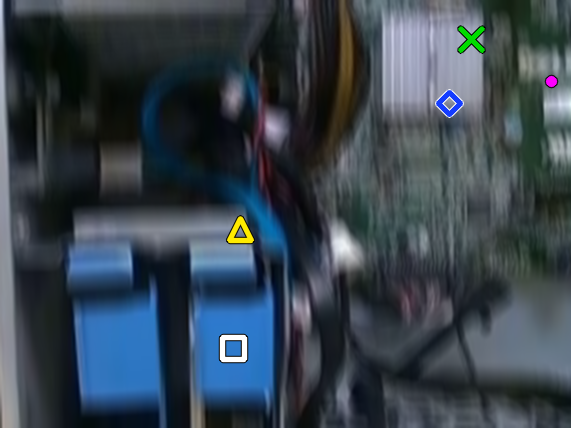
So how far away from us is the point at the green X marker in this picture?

32.1 cm

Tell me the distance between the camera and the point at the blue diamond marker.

32.3 cm

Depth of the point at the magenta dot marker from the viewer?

33.7 cm

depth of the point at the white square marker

18.4 cm

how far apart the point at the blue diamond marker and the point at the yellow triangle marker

16.9 cm

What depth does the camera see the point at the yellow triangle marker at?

18.4 cm

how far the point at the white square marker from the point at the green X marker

19.6 cm

